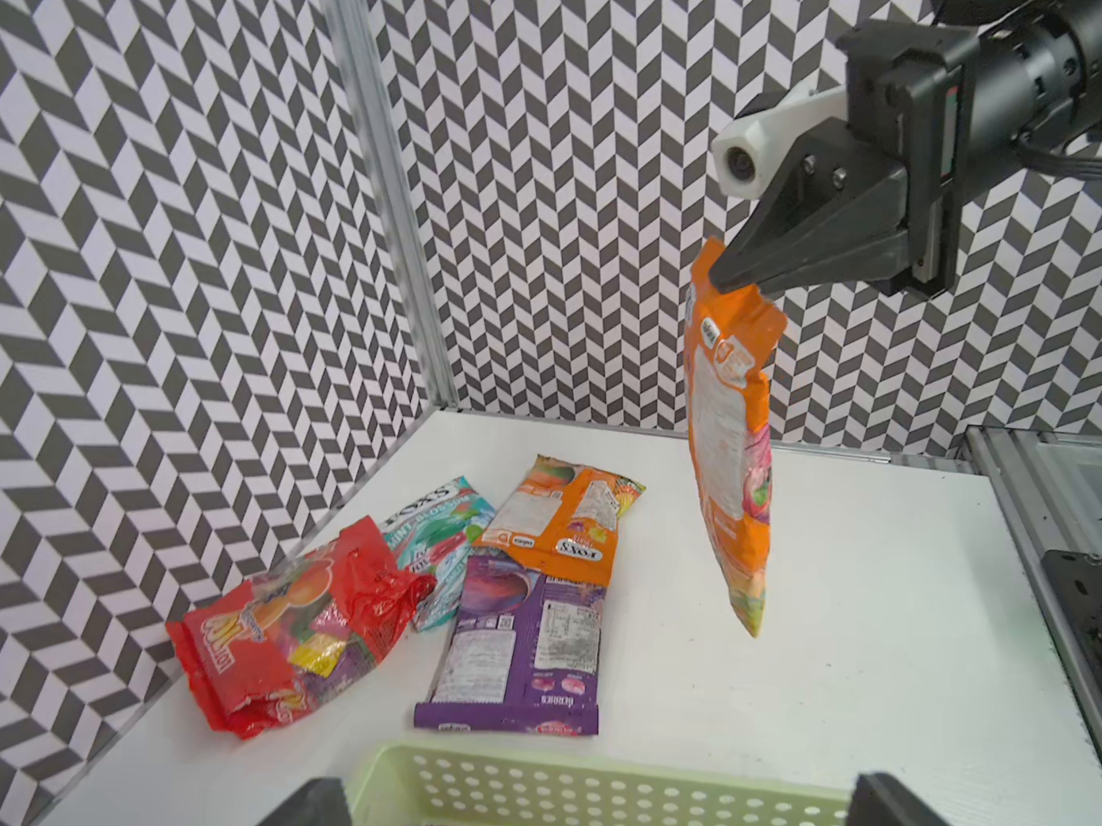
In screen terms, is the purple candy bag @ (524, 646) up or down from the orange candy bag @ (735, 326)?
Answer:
Down.
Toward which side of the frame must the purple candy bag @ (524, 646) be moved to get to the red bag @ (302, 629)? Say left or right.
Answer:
Left.
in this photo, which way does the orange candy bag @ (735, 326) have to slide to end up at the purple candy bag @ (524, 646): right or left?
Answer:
Left.
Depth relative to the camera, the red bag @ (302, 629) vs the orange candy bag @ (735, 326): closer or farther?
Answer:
Farther.
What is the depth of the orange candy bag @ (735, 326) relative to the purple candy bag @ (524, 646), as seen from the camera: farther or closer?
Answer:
Closer.
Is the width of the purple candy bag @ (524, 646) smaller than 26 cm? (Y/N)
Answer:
Y.
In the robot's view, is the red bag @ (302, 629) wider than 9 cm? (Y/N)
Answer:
Y.
